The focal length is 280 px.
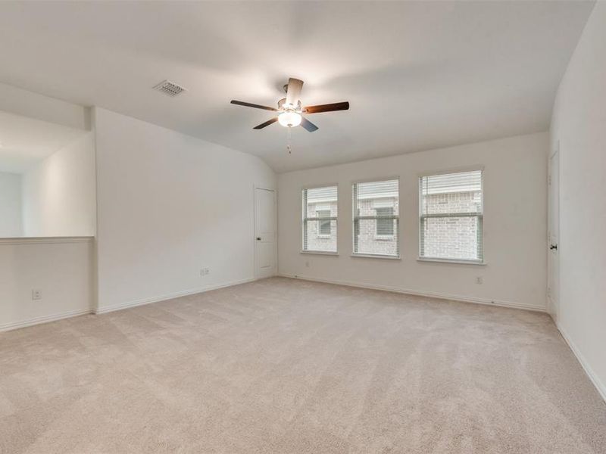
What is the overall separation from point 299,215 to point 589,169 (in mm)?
4673

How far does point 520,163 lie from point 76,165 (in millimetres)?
6555

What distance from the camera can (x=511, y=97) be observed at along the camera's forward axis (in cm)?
334

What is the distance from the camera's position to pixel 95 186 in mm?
3651

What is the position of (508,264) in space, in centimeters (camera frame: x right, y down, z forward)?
(298, 54, 416)

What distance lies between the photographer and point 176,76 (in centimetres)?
290

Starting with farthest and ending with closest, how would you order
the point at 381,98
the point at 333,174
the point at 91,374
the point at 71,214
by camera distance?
the point at 333,174 > the point at 71,214 > the point at 381,98 > the point at 91,374

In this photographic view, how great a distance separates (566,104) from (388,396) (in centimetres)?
328

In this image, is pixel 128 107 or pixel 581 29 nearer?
pixel 581 29

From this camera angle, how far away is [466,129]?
13.4ft

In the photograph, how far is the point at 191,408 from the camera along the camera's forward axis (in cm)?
174

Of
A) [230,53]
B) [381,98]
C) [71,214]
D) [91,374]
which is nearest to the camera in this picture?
[91,374]

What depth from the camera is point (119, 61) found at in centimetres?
265

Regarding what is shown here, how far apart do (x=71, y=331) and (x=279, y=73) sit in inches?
143

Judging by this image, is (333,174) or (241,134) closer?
(241,134)

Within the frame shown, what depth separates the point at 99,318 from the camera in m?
3.46

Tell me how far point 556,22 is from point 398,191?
119 inches

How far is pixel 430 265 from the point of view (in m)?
4.74

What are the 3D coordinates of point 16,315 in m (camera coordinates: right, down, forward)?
(-3.37, 1.04, 3.13)

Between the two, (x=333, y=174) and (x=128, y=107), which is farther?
(x=333, y=174)

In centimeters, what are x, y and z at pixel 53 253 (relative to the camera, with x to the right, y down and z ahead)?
(-319, 33, 341)

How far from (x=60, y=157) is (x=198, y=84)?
3365mm

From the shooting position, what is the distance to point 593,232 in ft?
7.13
